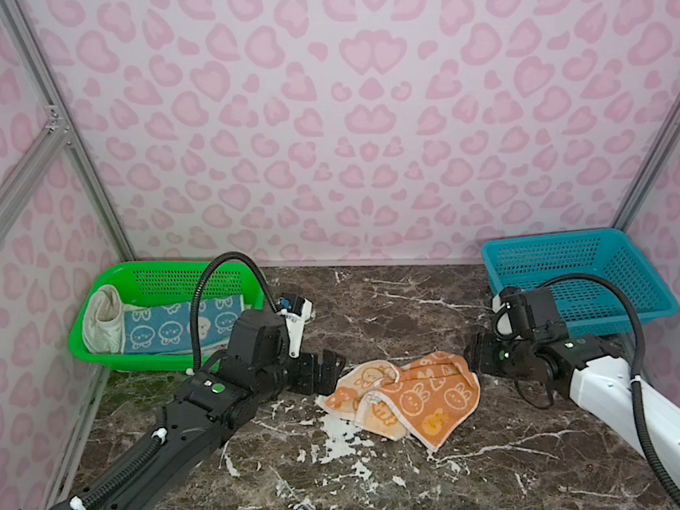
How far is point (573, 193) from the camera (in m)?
1.116
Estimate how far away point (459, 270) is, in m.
1.218
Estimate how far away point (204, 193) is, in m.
1.112
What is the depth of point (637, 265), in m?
1.101
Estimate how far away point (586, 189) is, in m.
1.109
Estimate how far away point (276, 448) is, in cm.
92.8
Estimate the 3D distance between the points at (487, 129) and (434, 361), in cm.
48.7
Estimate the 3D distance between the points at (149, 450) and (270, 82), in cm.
71.7
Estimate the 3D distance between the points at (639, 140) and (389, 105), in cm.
52.9
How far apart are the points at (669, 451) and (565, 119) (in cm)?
72.6
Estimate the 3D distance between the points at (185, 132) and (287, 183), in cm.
23.3
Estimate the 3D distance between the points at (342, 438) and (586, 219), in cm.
78.0
